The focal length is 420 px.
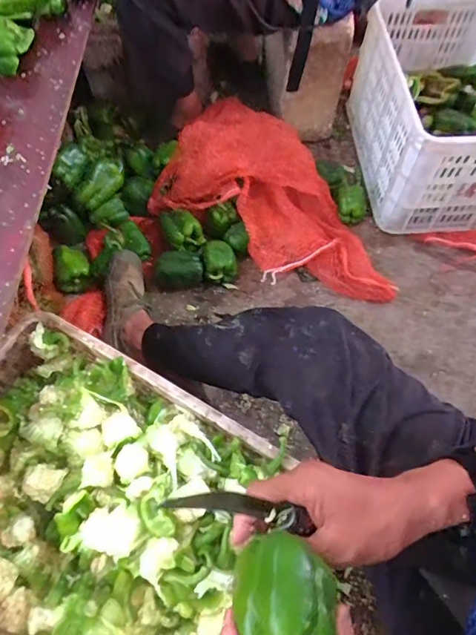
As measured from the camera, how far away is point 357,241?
102.2 cm

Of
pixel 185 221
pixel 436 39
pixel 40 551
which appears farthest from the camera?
pixel 436 39

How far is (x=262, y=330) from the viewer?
2.047 ft

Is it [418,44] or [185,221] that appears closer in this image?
[185,221]

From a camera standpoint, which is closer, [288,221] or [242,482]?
[242,482]

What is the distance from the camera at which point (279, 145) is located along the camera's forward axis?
1055 mm

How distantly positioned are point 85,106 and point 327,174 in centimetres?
67.6

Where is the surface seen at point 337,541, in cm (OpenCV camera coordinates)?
(7.9, 17.7, 33.6)

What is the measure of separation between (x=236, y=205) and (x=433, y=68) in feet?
2.234

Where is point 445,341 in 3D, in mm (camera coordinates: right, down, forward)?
(447, 52, 913)

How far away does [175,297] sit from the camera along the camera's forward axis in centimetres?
98.6

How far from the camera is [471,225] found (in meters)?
1.025

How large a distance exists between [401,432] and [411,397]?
45 mm

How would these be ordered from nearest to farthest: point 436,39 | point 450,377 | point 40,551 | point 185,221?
point 40,551
point 450,377
point 185,221
point 436,39

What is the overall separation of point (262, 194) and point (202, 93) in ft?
1.544

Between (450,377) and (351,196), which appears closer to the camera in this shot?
(450,377)

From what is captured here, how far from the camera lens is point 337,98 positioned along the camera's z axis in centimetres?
119.0

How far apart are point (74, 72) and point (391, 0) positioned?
761 mm

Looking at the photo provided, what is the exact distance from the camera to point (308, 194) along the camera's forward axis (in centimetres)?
102.0

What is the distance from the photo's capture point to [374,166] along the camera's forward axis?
1.086m

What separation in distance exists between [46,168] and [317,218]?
1.971 feet

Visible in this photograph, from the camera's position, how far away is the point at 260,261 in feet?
3.092

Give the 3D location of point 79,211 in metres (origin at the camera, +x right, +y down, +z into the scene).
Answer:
(-0.377, -0.252, 1.012)
